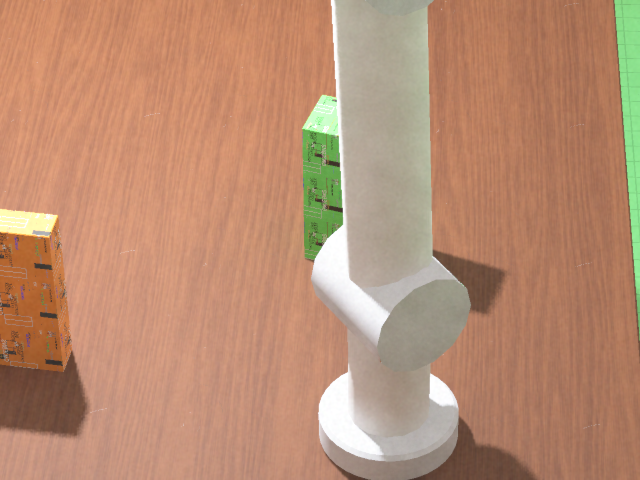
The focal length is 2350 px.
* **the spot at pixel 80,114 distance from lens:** 2.7 meters.
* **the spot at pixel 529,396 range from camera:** 2.3 meters.
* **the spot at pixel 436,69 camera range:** 2.7 meters.
